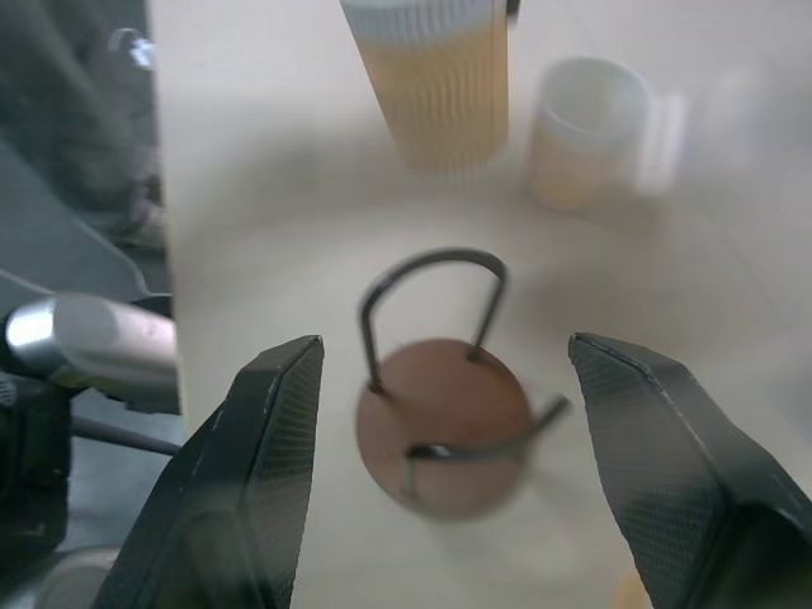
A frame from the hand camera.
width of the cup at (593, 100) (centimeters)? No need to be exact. ~7 centimeters
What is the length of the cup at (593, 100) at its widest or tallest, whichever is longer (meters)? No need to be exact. ~0.10 meters
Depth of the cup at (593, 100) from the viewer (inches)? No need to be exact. ~13 inches
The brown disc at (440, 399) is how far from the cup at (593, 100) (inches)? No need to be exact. ~9 inches
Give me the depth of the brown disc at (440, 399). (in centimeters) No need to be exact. ~30 centimeters
